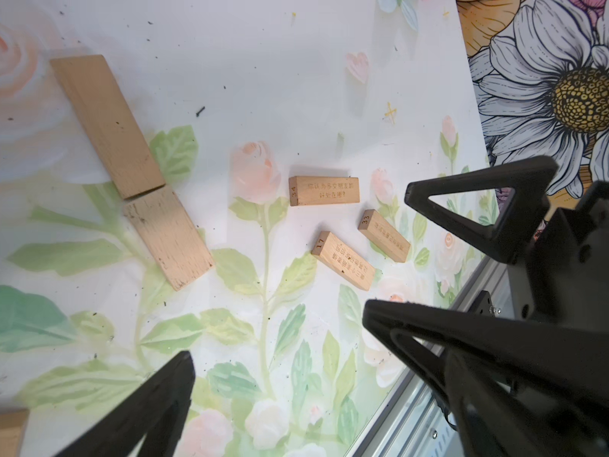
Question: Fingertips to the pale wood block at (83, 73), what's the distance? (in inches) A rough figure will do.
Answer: 8 in

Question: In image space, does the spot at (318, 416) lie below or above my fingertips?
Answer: below

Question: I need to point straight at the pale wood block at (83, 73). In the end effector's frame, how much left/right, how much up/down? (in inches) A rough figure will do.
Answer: left: 5 in; up: 4 in

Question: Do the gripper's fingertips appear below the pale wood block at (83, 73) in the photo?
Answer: yes

